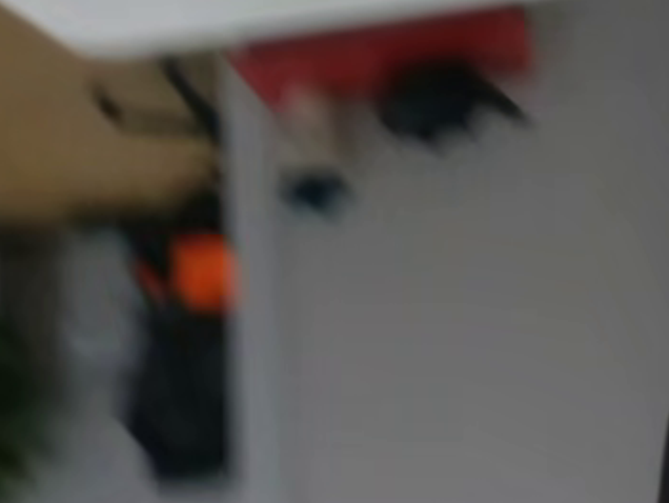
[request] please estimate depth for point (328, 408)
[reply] About 1724 mm.
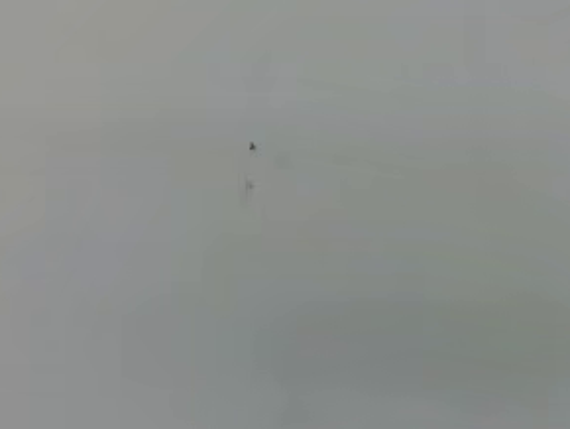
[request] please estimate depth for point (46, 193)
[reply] About 571 mm.
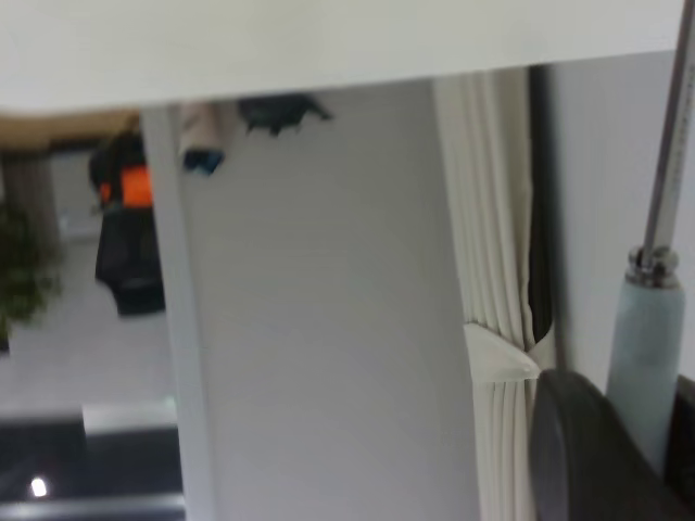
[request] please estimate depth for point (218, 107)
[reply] About 1592 mm.
